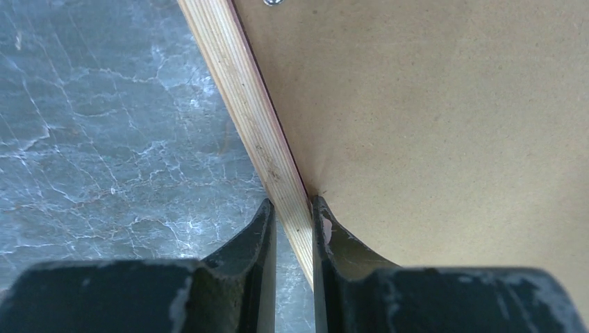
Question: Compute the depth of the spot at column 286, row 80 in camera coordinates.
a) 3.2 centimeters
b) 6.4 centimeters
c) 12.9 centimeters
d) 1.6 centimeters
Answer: c)

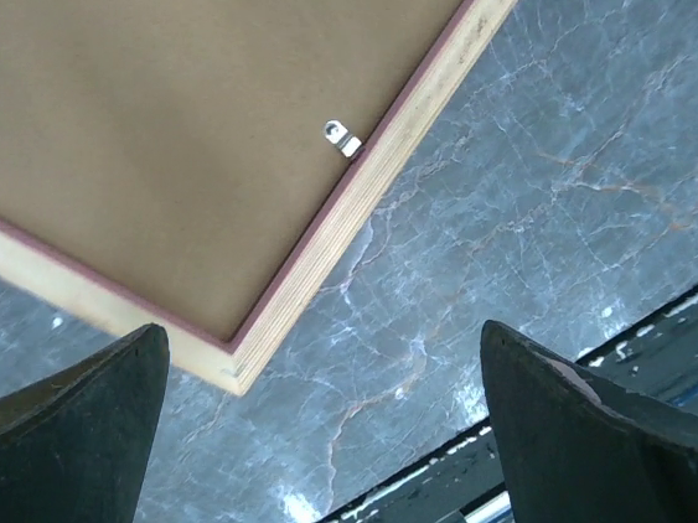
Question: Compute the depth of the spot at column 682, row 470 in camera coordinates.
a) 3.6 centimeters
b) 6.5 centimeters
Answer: b)

